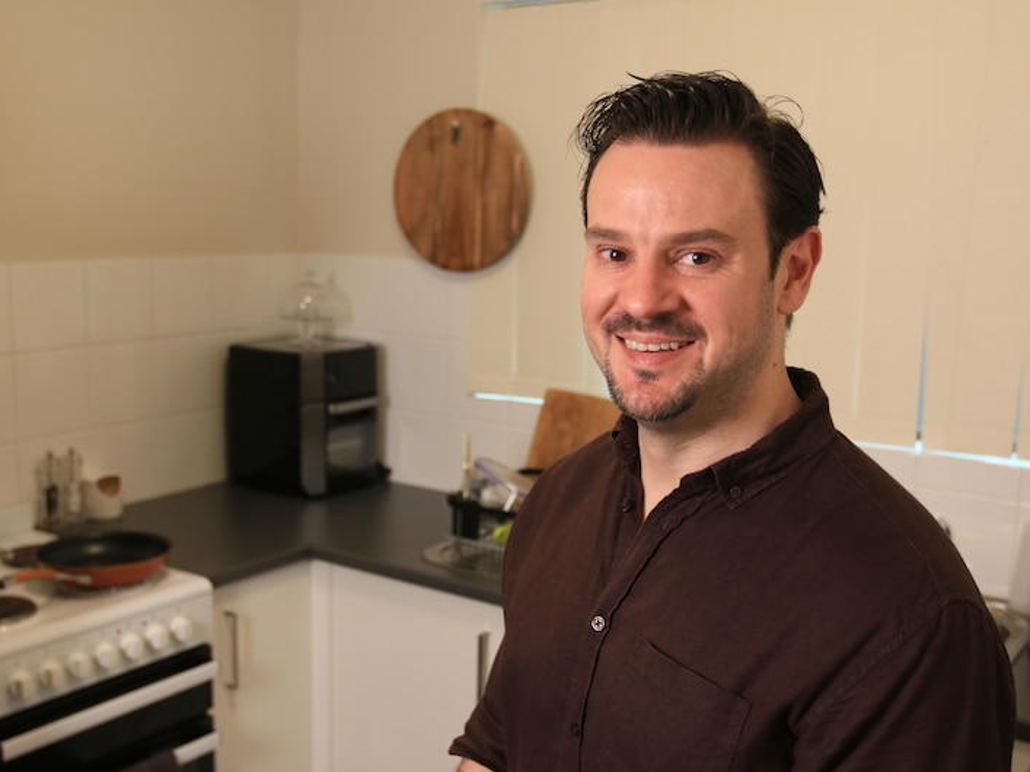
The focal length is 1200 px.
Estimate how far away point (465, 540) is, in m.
2.596
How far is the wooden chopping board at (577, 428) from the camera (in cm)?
281.8
